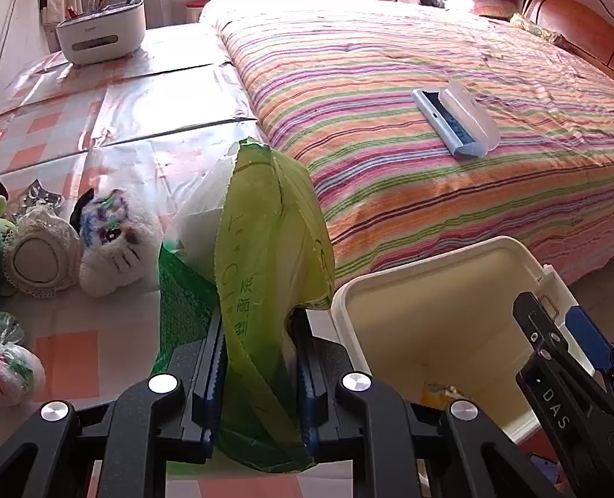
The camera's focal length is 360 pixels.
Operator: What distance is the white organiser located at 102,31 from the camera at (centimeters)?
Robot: 55.7
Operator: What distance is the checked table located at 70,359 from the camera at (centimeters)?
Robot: 20.6
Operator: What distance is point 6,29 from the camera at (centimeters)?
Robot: 72.8
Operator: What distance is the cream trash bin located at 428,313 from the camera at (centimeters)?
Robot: 34.1
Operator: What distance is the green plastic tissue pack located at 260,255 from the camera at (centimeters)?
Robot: 9.5
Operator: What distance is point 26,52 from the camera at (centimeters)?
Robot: 91.0
